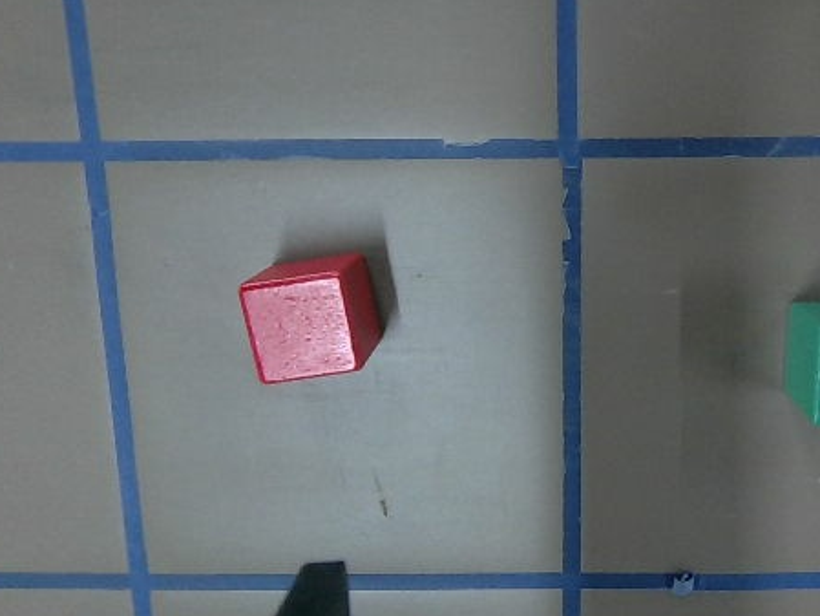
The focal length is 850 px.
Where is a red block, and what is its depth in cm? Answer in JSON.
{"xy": [313, 318], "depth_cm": 38.9}
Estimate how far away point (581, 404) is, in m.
0.452
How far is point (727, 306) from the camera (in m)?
0.441
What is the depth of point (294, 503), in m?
0.464
